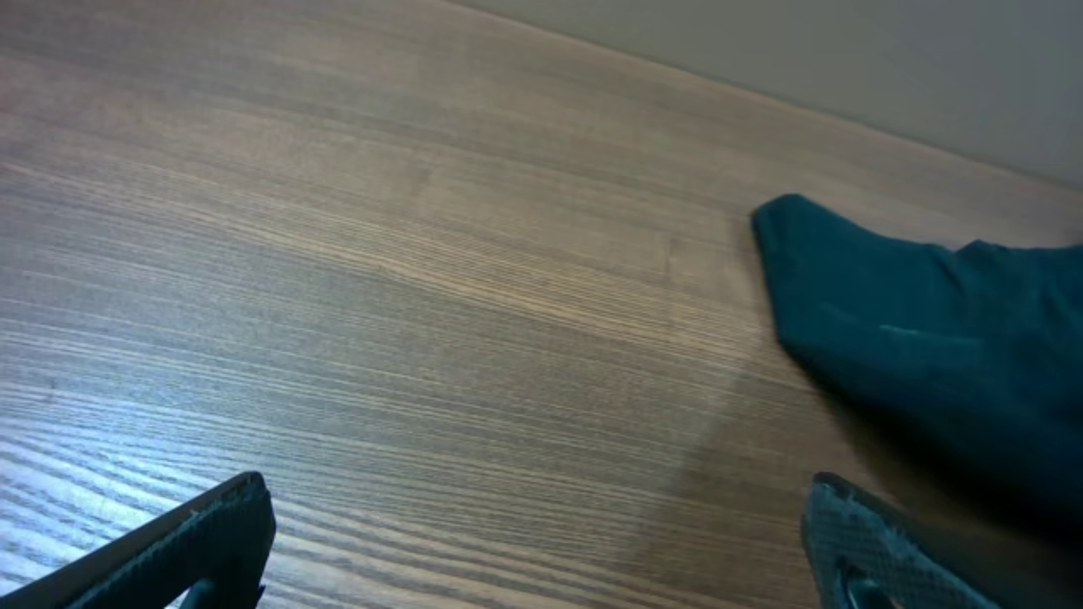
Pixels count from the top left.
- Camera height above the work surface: 22.0 cm.
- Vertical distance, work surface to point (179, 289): 0.0 cm.
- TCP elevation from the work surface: 12.9 cm.
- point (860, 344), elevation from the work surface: 1.9 cm.
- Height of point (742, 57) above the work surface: 2.8 cm.
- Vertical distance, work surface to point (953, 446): 1.7 cm.
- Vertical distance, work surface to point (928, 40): 9.2 cm.
